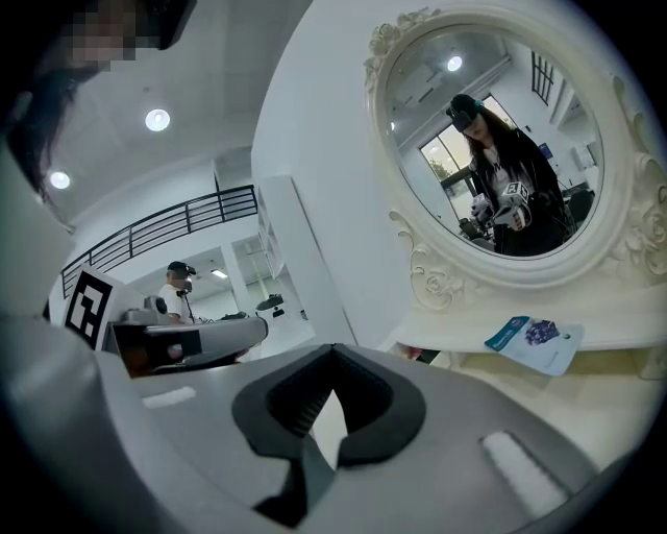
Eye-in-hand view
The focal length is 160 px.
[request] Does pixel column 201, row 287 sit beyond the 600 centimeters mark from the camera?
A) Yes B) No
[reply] B
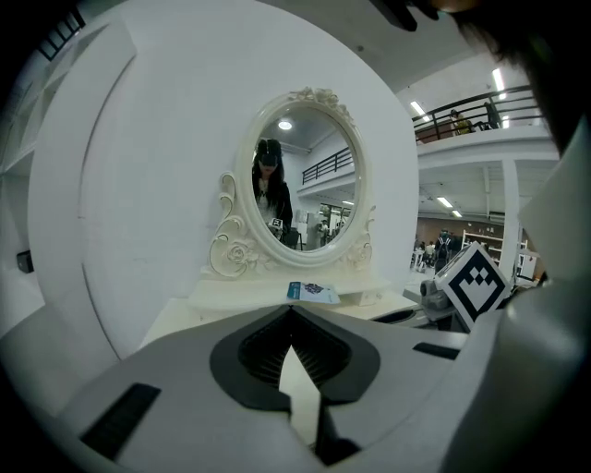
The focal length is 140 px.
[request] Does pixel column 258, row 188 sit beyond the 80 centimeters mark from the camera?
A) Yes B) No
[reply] B
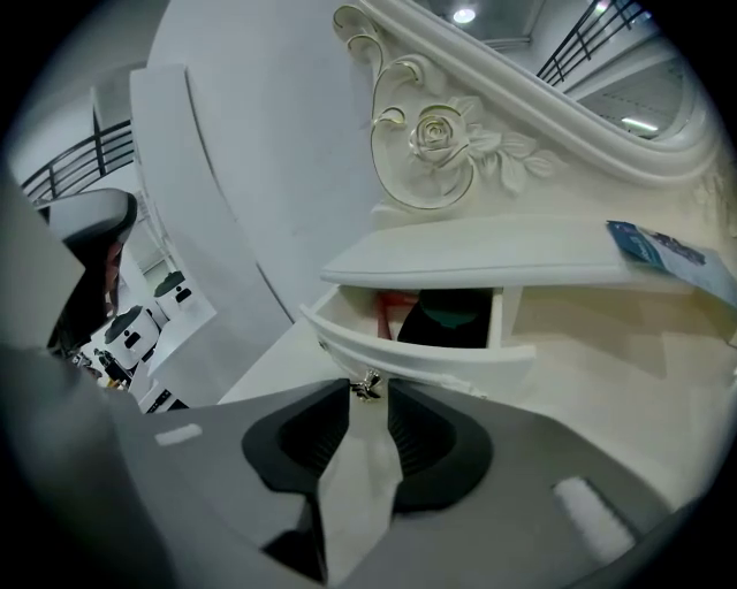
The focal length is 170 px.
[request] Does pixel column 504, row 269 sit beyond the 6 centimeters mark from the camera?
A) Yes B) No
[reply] A
